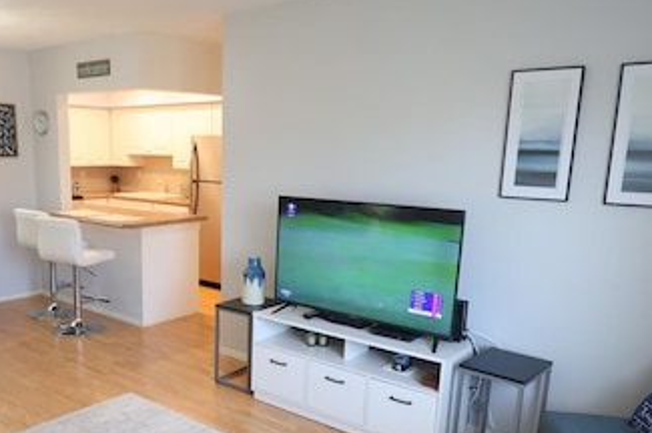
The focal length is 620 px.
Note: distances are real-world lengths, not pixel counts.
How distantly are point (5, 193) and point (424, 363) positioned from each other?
4446mm

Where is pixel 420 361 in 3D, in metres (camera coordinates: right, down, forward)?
(0.52, 0.83, 3.55)

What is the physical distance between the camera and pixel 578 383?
3243 millimetres

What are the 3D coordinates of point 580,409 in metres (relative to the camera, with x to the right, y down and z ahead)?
(1.25, 0.98, 3.25)

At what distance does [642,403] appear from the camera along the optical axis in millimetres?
2797

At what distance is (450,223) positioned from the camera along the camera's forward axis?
323 cm

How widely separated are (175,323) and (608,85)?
3.74 metres

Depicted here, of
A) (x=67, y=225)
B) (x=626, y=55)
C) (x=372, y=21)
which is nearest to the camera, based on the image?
(x=626, y=55)

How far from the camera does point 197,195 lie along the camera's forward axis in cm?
679

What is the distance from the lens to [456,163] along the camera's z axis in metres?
3.51

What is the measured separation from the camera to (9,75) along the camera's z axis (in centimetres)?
570

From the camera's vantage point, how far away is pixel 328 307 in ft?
12.1

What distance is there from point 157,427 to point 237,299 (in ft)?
3.62

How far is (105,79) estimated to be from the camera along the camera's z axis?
17.1 ft

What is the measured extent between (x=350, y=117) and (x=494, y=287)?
128 centimetres

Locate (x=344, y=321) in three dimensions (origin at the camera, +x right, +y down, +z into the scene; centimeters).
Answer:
(9, 63, 365)

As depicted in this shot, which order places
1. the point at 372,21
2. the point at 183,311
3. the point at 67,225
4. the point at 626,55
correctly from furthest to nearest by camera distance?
the point at 183,311, the point at 67,225, the point at 372,21, the point at 626,55

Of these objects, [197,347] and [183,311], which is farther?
[183,311]

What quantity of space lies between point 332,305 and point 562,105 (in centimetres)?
154

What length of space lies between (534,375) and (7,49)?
531 cm

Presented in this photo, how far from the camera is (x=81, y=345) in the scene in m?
4.59

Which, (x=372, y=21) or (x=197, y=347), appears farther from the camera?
(x=197, y=347)

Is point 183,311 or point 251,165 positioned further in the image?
point 183,311
